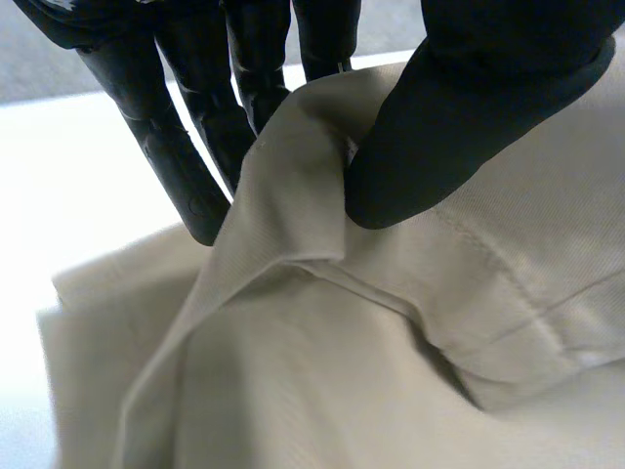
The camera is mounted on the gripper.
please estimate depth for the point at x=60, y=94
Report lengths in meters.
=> 0.575 m
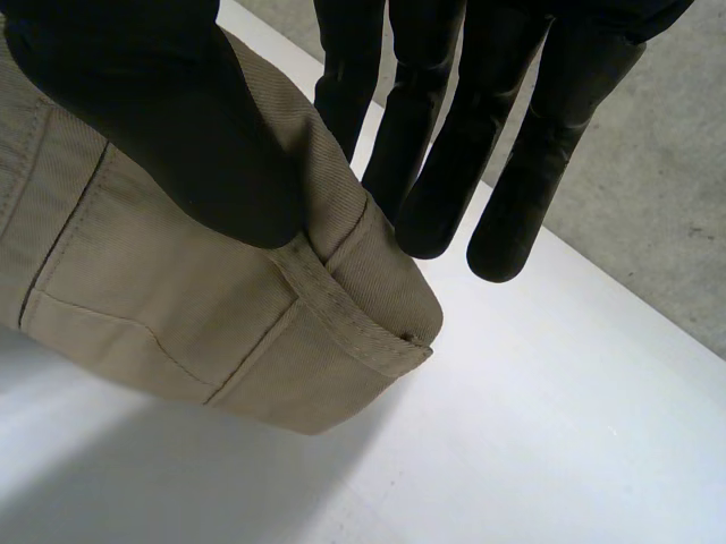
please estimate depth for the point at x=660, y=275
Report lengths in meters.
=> 0.583 m
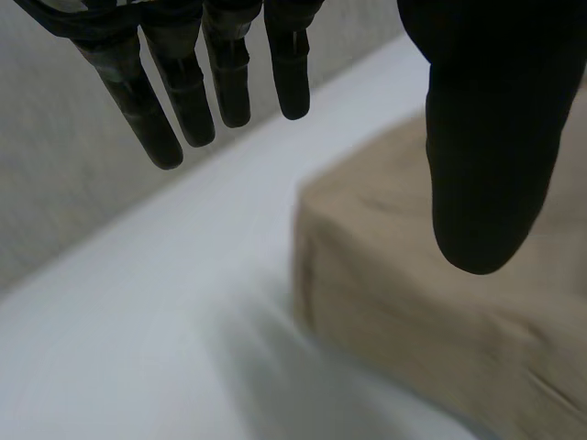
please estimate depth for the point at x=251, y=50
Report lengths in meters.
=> 0.707 m
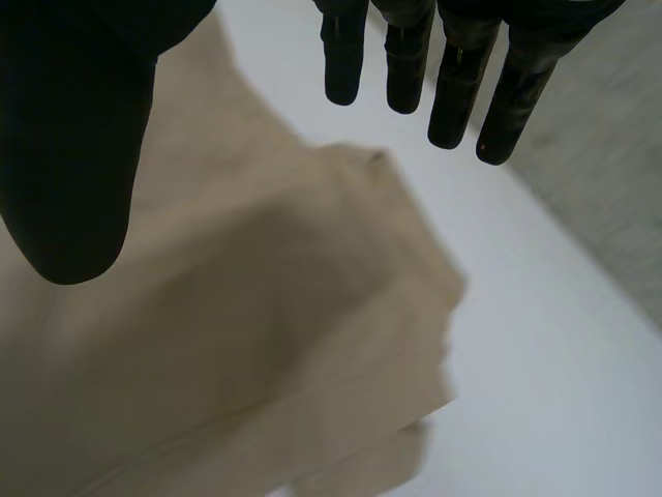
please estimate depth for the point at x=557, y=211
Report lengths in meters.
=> 0.665 m
